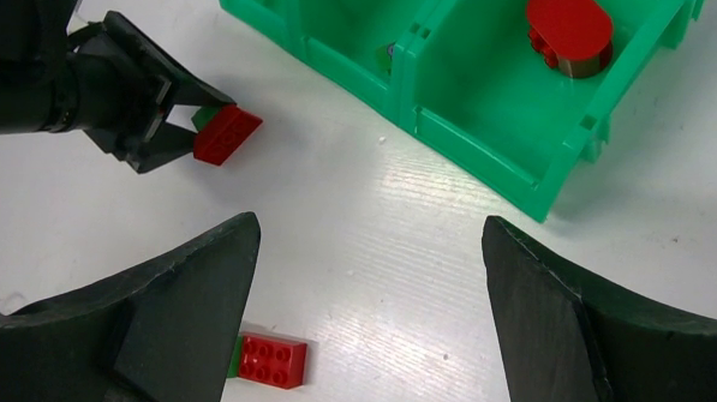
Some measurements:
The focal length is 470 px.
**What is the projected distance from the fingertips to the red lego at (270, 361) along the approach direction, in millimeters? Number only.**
31

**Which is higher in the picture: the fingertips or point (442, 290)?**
the fingertips

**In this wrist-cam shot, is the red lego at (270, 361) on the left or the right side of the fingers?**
left

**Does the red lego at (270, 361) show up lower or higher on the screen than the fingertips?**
lower

